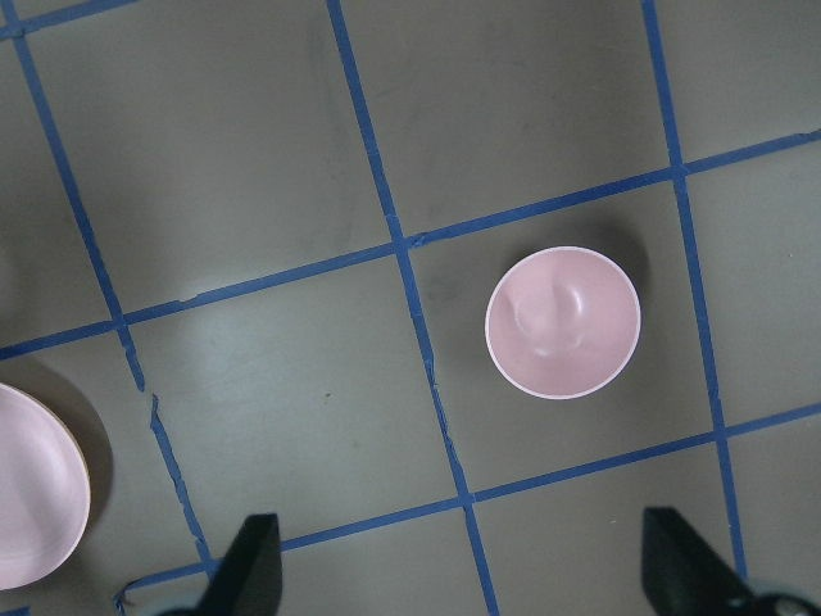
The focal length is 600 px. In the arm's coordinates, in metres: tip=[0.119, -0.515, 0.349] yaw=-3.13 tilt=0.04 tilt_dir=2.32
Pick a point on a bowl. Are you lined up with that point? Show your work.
Bowl: pixel (562, 320)
Spot straight below the gripper: (419, 322)
Offset right in the image ≈ 0.122 m
Offset up in the image ≈ -0.001 m
Image right, in the arm's axes = (cos(yaw), sin(yaw)) = (cos(-3.13), sin(-3.13)) = (-1.000, -0.012)
Image up, in the arm's axes = (-sin(yaw), cos(yaw)) = (0.012, -1.000)
Move = offset right · image right + offset up · image up = 0.122 · (-1.000, -0.012) + (-0.001) · (0.012, -1.000) = (-0.122, 0.000) m
Target = tip + move = (0.119, -0.515) + (-0.122, 0.000) = (-0.003, -0.515) m
Length of the move = √((-0.122)² + 0.000²) = 0.122 m
Lined up (within 0.02 m)? 0.122 ≥ 0.02, so no
